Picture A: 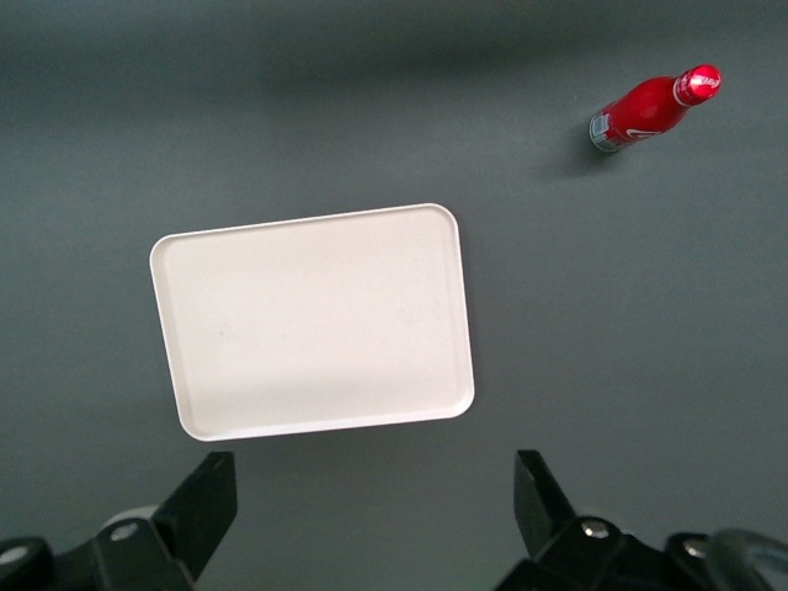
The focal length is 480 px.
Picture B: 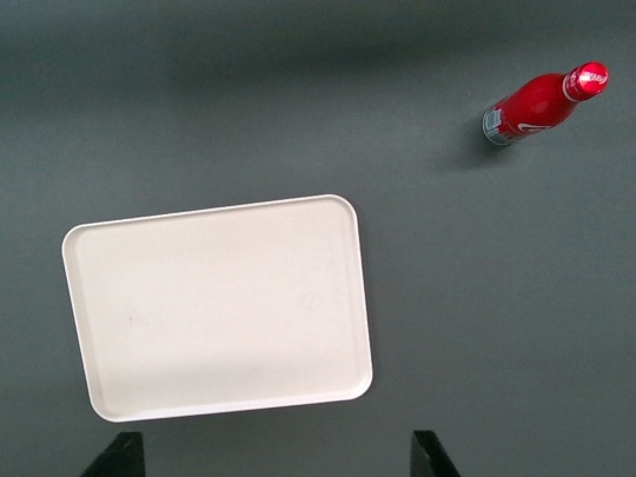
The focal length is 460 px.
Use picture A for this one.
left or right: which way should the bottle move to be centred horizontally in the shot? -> Left.
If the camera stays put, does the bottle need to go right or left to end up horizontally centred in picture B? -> Left.
